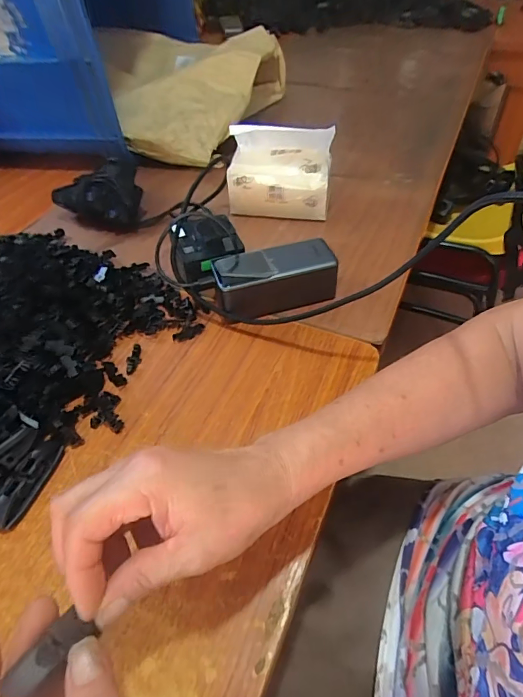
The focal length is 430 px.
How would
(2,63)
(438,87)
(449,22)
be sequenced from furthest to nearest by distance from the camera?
(449,22) → (438,87) → (2,63)

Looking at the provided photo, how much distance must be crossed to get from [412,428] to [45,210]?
0.590 m

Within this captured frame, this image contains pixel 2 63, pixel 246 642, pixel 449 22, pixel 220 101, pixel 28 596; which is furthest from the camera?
pixel 449 22

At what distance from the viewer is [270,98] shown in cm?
88.6

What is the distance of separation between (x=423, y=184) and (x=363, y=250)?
0.199 meters

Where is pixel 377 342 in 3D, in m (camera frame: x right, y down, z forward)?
(0.123, -0.007, 0.440)

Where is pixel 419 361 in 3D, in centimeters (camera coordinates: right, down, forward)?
(11.9, 1.0, 31.2)

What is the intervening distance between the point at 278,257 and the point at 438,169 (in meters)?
0.403

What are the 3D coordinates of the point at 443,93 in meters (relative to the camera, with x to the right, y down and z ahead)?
(0.418, -0.581, 0.955)

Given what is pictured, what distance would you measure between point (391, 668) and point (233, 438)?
221mm

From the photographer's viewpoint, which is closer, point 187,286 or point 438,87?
point 187,286

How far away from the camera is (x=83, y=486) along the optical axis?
9.54 inches

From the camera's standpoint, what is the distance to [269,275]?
437 millimetres

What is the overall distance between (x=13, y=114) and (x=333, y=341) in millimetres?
595

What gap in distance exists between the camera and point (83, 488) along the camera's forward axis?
240mm

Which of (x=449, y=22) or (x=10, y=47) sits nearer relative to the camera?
(x=10, y=47)

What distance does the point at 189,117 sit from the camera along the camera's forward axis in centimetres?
68.7

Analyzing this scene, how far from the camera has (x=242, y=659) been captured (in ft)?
0.897

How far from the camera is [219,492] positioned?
0.754 ft

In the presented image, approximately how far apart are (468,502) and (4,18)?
0.802 metres

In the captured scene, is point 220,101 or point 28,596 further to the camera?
point 220,101

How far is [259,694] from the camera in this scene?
26.0cm

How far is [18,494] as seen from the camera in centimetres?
34.7
